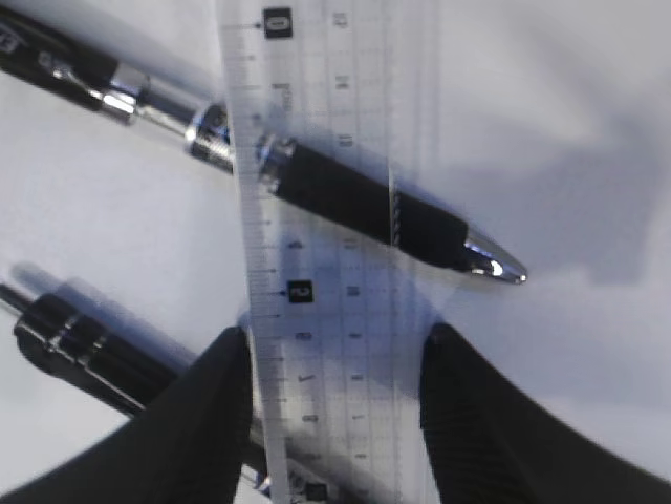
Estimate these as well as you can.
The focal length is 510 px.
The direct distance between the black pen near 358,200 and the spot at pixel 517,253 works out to 1.5in.
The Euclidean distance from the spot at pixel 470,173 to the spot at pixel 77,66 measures 3.1in.
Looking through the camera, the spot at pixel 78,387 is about 4.6in away.
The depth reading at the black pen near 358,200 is 3.9in.
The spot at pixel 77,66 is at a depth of 3.7in.
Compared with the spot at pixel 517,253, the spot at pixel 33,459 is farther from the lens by 1.1in.
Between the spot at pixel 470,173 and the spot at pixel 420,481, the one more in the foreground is the spot at pixel 470,173.
